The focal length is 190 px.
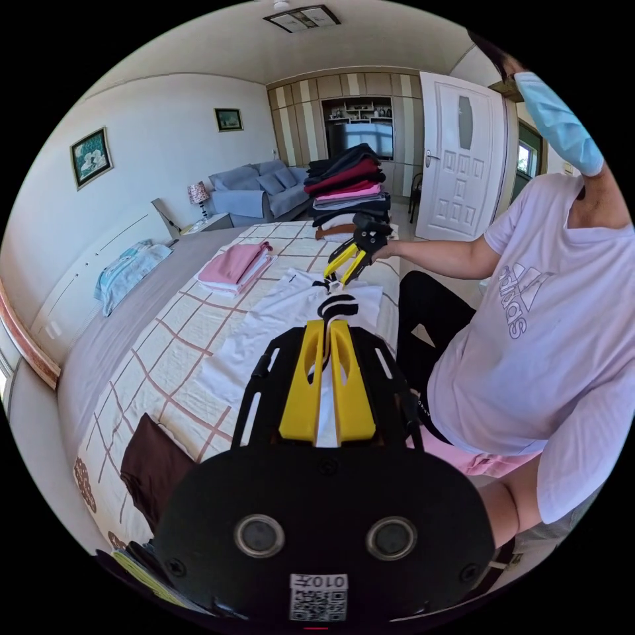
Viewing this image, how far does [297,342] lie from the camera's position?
104 mm

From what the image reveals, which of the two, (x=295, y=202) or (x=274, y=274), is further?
(x=295, y=202)

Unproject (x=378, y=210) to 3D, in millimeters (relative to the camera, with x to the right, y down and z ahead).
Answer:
(290, -560, 788)

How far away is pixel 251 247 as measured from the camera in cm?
81.1

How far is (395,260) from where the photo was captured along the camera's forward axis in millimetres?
859

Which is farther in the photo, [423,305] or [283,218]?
[283,218]

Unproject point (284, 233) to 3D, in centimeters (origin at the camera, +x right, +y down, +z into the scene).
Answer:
(-23.4, -60.5, 115.2)

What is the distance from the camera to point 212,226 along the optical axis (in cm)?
202.8

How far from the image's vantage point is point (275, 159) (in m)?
3.166

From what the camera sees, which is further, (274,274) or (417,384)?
(274,274)

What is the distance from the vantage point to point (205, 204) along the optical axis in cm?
207.1

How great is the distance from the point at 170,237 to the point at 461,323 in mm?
2877

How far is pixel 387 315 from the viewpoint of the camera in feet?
2.080

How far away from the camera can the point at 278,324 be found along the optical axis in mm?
625

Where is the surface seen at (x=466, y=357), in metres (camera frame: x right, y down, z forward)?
(0.384, 0.087, 0.391)

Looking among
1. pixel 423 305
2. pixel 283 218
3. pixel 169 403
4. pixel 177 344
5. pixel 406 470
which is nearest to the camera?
pixel 406 470

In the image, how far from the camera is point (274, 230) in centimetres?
122.1

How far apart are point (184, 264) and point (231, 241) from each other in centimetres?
40.6

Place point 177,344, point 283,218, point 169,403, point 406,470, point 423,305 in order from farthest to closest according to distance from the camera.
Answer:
point 283,218, point 423,305, point 177,344, point 169,403, point 406,470

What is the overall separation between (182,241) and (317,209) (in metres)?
1.689

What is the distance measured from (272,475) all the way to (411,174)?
472.5cm

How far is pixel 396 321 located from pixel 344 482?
2.266 ft

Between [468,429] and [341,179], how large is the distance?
1029mm
